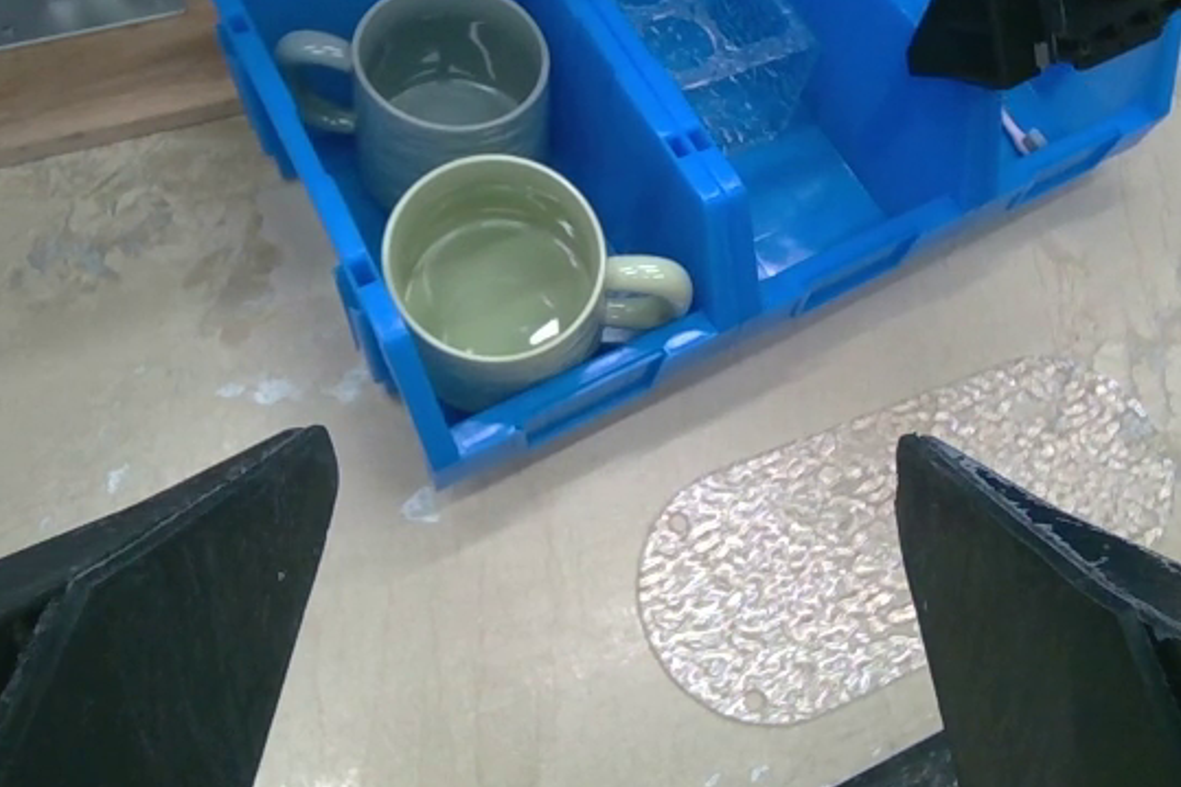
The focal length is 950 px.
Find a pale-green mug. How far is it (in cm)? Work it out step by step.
Location: (507, 281)
Endpoints: (478, 156), (576, 362)
Apparent span = √((576 − 478)² + (362 − 156)²) = 228 px
Actual span ≈ 9.7 cm
Depth = focal length × actual span / apparent span = 950 × 9.7 / 228 = 40.4 cm
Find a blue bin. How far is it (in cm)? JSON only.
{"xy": [792, 209], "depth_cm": 53.7}
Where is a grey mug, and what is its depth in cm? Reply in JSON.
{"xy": [443, 60], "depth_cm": 48.7}
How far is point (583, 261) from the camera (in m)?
0.41
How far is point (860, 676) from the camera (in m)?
0.43
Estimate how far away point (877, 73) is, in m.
0.50
